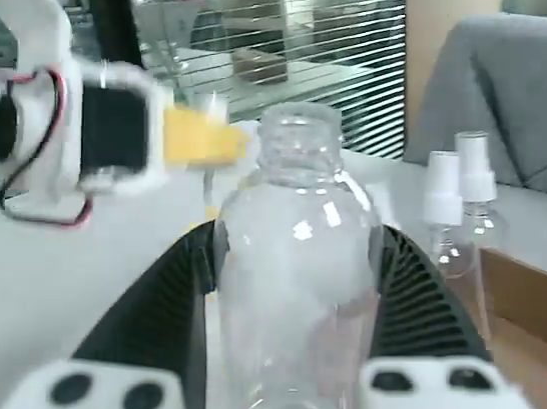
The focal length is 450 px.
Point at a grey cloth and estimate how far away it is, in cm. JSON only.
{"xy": [516, 78], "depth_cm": 43.8}
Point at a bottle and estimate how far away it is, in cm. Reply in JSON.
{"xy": [300, 233], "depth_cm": 11.5}
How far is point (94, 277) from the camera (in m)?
0.417
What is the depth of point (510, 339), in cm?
31.6
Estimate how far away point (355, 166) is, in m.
0.613
